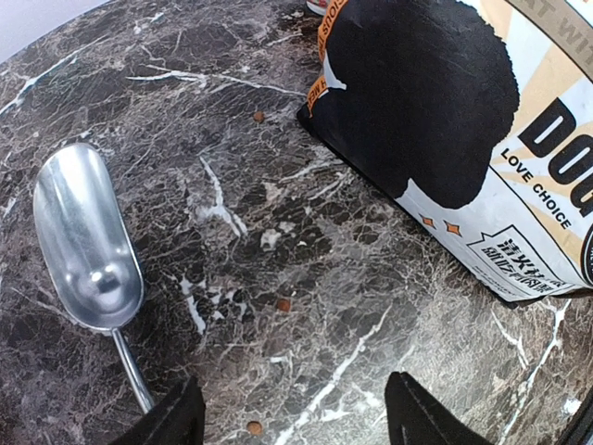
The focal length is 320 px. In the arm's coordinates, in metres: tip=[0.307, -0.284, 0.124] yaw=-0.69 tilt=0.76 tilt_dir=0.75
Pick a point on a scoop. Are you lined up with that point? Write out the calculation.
Scoop: at (89, 257)
Spot straight below the gripper: (274, 362)
Gap right in the picture ≈ -0.121 m
Gap up in the picture ≈ 0.061 m
Picture right, in the arm's axes = (cos(yaw), sin(yaw)) = (cos(-0.69), sin(-0.69)) = (0.771, -0.637)
Picture up, in the arm's axes = (-sin(yaw), cos(yaw)) = (0.637, 0.771)
Move = gap right × picture right + gap up × picture up = -0.121 × (0.771, -0.637) + 0.061 × (0.637, 0.771) = (-0.054, 0.124) m
Goal = tip + move = (0.307, -0.284) + (-0.054, 0.124) = (0.253, -0.160) m
Length of the move = √((-0.054)² + 0.124²) = 0.135 m
Lined up (within 0.02 m)? 0.135 ≥ 0.02, so no
